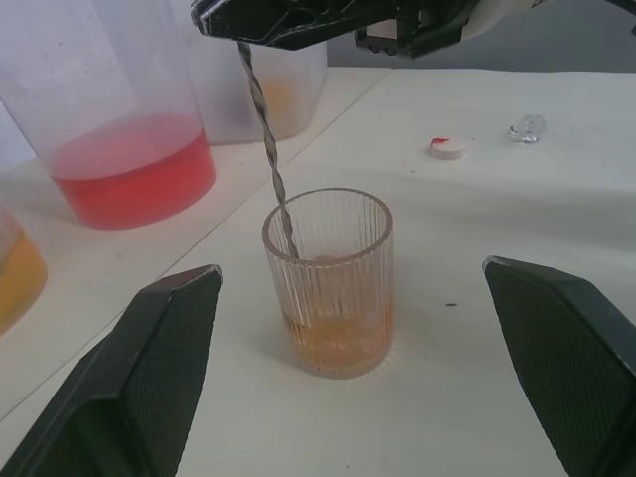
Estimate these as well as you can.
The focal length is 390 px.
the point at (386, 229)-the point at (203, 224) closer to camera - The point at (386, 229).
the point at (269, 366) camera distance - 25.4 centimeters.
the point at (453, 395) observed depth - 22.0 centimeters.
